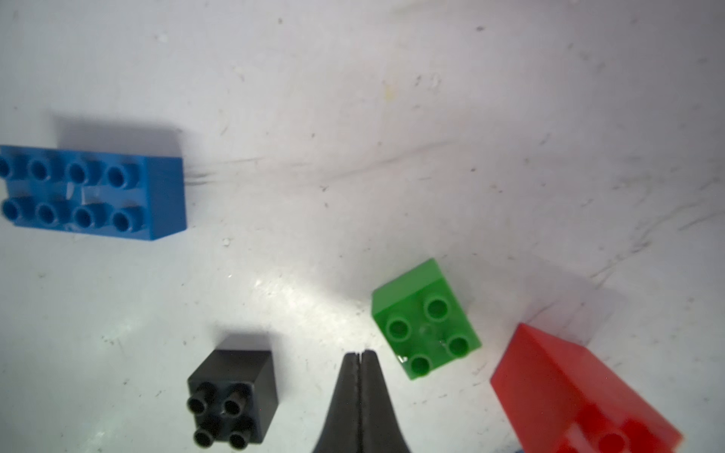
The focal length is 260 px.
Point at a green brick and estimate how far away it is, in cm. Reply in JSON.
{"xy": [425, 319], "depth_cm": 10.0}
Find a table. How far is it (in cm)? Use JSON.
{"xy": [391, 117], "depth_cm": 10.4}
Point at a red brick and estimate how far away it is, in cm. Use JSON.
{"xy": [580, 391], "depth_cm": 8.1}
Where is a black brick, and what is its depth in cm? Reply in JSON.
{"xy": [231, 395], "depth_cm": 11.0}
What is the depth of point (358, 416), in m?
0.066
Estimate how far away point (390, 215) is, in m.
0.111
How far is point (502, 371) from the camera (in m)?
0.116
